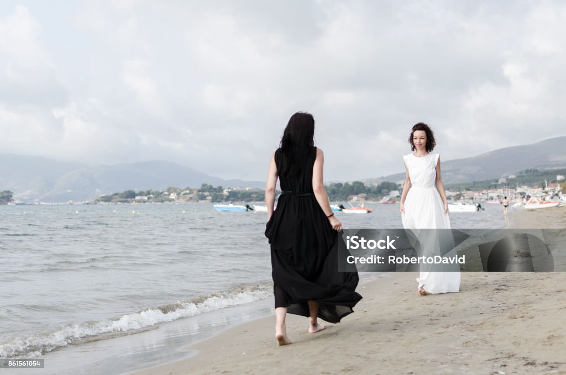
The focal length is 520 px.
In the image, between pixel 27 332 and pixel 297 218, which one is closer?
pixel 297 218

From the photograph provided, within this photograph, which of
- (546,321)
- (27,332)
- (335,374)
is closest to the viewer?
(335,374)

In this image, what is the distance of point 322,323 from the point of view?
18.1 feet

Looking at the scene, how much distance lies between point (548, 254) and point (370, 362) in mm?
8637

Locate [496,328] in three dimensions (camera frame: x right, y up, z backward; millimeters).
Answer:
(1861, -1233, -4566)

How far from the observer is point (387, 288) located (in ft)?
30.6

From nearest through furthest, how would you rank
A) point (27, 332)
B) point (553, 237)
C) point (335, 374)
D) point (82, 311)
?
1. point (335, 374)
2. point (27, 332)
3. point (82, 311)
4. point (553, 237)

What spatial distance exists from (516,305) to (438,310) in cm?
82

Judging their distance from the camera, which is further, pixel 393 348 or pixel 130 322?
pixel 130 322

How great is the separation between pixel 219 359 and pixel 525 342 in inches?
101

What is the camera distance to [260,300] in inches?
379

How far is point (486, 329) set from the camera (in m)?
4.60

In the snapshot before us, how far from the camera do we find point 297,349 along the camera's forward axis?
4555 millimetres

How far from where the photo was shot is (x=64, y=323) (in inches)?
294

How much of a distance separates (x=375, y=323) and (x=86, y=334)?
12.5 ft

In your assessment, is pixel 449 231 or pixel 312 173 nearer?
pixel 312 173

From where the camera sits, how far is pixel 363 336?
4.83m

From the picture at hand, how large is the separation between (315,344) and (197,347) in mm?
1644

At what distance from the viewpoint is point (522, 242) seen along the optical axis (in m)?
14.7

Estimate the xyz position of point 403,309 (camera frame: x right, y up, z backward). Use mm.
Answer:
(1431, -1447, -6238)

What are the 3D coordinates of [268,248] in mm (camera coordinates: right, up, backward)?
(-590, -2448, -21109)

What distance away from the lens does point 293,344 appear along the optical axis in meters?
4.83

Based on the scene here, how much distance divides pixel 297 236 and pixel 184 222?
4637 cm
